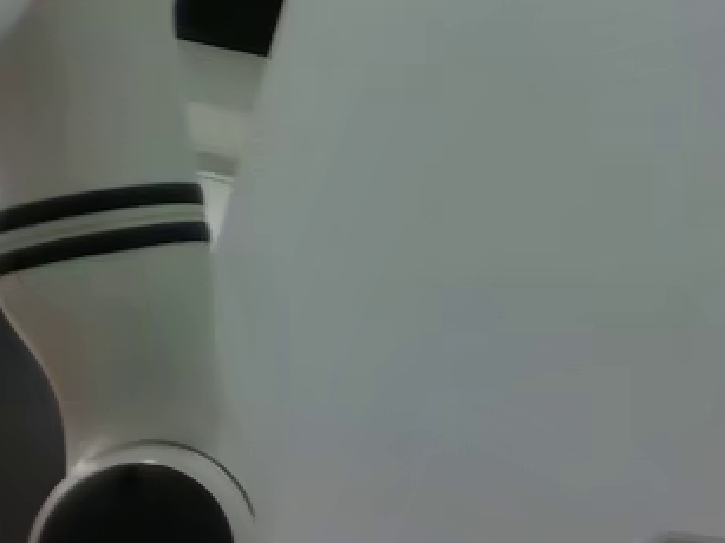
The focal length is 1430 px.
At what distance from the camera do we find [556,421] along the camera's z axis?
0.782 m

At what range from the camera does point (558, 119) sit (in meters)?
0.816

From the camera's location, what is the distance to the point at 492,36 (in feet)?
2.733

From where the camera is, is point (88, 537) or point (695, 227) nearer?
point (88, 537)

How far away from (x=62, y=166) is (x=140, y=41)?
0.149 feet

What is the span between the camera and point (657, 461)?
2.526 ft

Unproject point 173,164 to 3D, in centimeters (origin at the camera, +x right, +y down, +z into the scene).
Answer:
(-5.8, -3.3, 44.8)

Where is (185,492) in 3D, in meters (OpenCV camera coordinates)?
(-0.051, 0.064, 0.421)

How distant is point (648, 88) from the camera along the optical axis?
81.3 centimetres

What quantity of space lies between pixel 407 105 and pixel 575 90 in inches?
3.86

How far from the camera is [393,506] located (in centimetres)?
78.8

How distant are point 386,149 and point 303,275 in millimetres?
87

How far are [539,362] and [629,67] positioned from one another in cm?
18.0

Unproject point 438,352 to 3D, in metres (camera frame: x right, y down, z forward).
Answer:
(0.042, 0.046, 0.799)

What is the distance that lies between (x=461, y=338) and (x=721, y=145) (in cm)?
18.5

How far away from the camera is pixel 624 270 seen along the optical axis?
79.2 cm

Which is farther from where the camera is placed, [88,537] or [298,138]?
[298,138]

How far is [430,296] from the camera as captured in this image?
80.6cm

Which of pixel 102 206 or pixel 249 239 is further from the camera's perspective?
pixel 249 239

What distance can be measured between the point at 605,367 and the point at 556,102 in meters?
0.156

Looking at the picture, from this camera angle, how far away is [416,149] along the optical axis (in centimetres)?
82.4
